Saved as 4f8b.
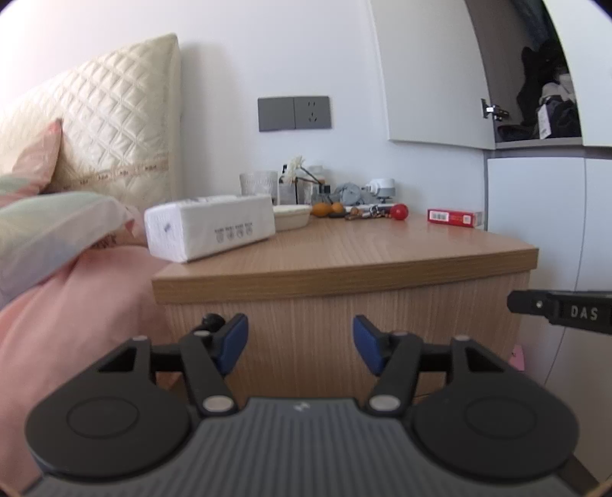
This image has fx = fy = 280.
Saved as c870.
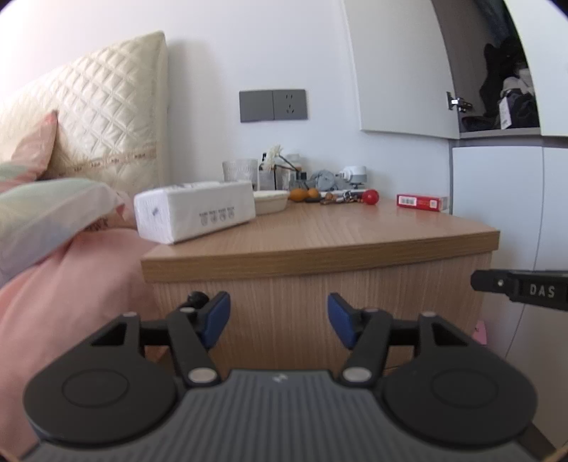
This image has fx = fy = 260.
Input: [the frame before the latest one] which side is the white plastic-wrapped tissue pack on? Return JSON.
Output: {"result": "left"}
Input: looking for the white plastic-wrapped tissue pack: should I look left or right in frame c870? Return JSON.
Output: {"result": "left"}
